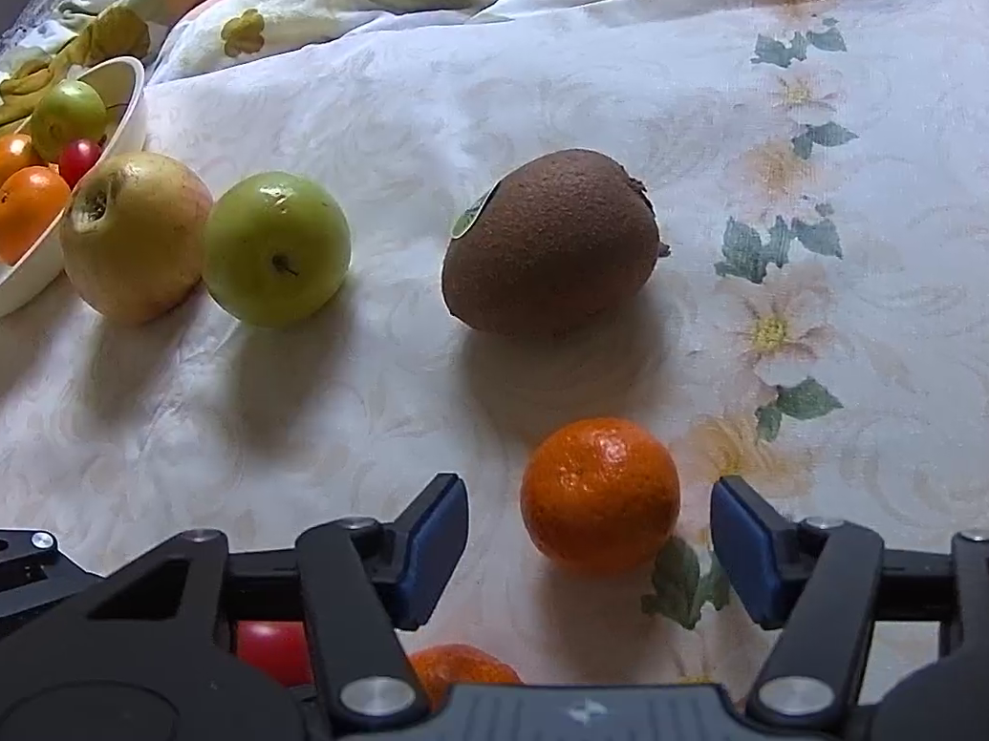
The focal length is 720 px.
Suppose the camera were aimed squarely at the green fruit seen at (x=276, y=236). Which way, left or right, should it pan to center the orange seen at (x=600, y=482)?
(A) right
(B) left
(A) right
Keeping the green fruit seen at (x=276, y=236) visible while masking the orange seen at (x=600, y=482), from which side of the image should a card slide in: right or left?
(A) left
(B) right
(B) right
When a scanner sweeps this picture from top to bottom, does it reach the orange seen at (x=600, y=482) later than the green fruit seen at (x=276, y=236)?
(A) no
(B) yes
(B) yes
